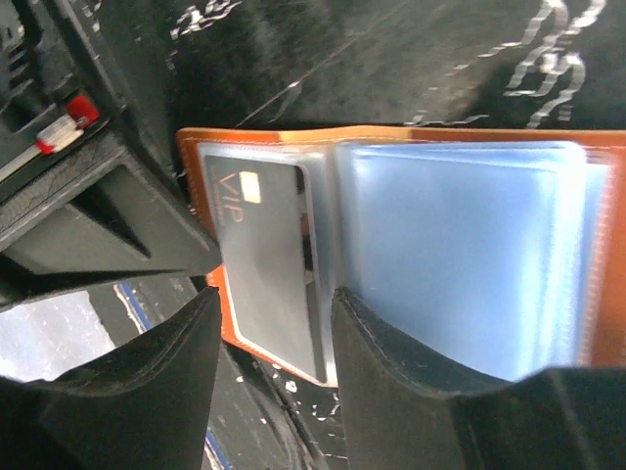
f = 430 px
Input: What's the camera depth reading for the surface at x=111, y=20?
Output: 17.4 centimetres
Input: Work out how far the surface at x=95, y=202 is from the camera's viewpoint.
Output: 12.9 centimetres
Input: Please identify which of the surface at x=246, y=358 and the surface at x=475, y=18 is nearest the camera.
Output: the surface at x=475, y=18
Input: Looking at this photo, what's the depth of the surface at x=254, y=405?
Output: 23.0 centimetres
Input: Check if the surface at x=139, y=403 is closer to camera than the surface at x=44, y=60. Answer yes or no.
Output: yes
